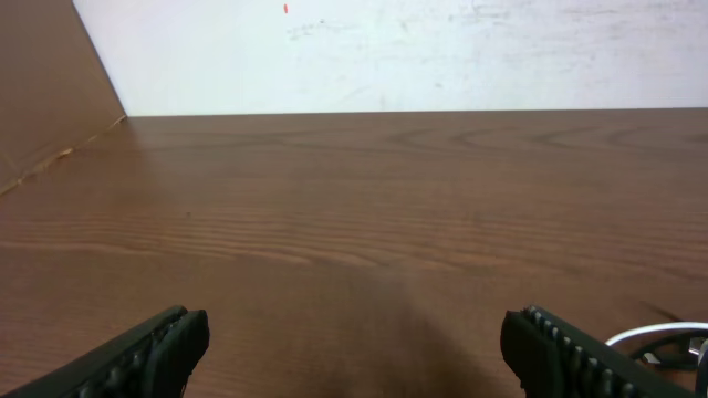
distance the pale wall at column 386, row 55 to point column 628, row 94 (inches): 14.3
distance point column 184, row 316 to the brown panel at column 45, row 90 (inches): 24.7
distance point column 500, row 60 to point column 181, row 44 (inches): 20.4
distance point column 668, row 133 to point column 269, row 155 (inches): 22.0
